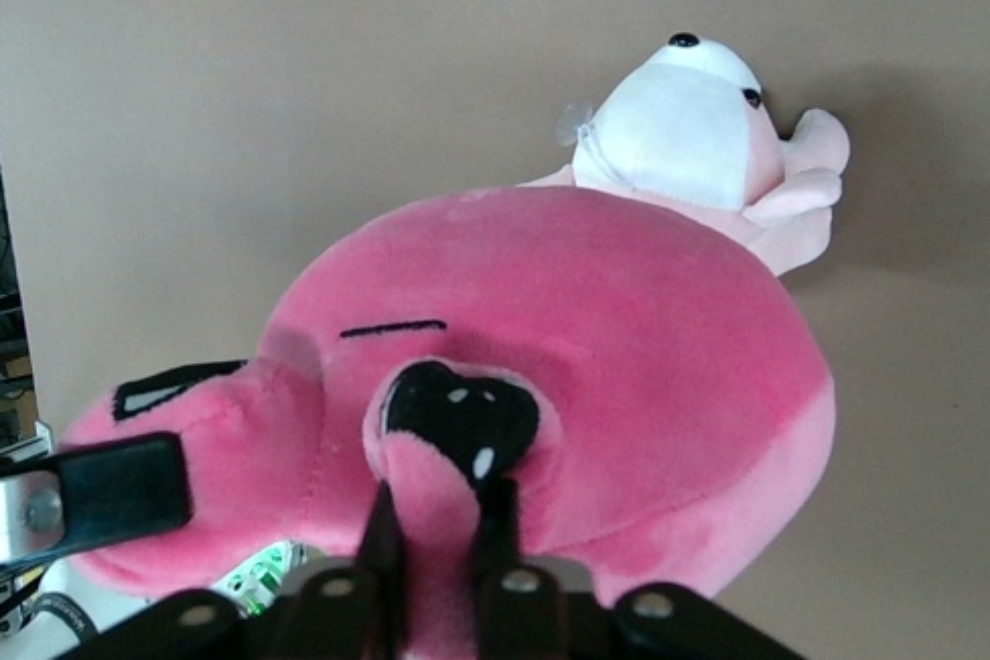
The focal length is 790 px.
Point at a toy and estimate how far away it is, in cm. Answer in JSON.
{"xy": [569, 342], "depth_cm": 18.4}
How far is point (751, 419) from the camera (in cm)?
18.7
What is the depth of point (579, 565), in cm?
13.4
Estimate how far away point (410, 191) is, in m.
0.709
